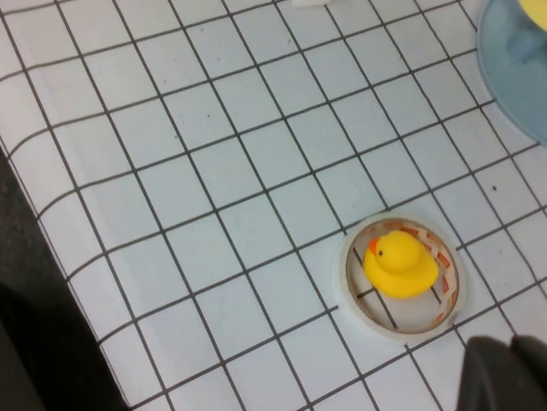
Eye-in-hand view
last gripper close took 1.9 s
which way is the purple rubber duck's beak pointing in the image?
The duck is yellow, not purple, and its beak points to the left.
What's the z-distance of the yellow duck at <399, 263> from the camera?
around 15.2 inches
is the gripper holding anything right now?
No, it doesn't appear to be holding or touching anything.
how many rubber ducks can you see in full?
There is one rubber duck fully in view.
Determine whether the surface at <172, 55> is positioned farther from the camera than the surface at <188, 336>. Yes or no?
yes
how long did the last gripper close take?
1.9 s
